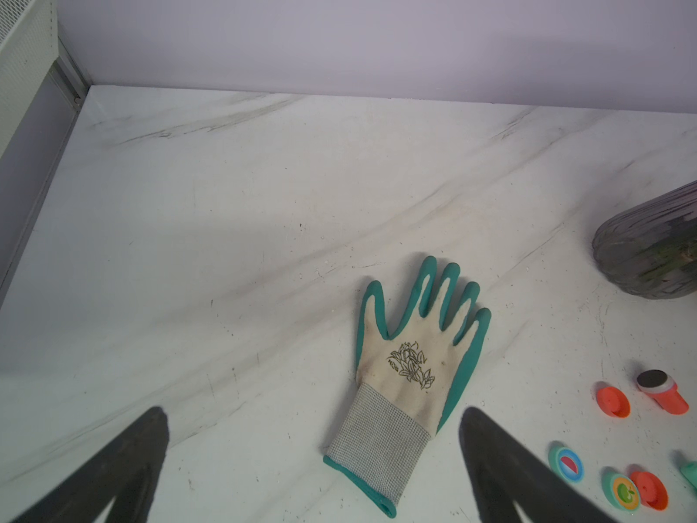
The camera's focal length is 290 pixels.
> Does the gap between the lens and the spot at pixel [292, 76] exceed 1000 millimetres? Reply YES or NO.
NO
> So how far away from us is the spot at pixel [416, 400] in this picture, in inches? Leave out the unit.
11.1
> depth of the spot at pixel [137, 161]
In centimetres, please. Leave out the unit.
34.4
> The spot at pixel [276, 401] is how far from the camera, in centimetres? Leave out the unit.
26.7
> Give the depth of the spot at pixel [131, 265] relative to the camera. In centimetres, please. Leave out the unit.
29.1
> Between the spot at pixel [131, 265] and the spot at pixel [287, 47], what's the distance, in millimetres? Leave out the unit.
341
